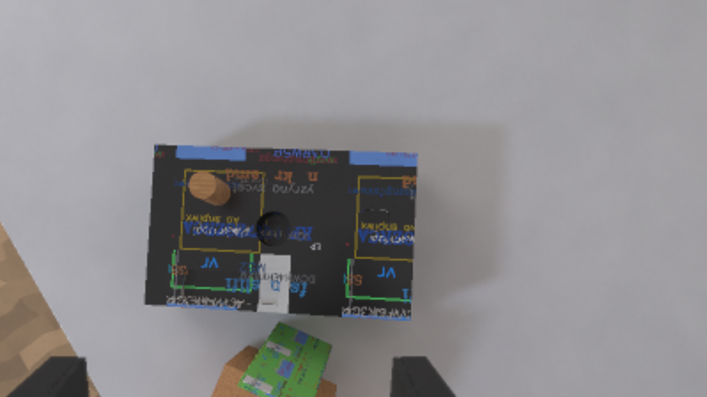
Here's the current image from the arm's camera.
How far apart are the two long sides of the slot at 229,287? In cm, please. ~2.1 cm
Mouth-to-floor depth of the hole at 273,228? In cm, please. ~2.3 cm
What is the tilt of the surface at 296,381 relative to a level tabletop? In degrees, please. ~74°
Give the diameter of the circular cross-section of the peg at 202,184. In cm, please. ~1.7 cm
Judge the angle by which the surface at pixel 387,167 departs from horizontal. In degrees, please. ~0°
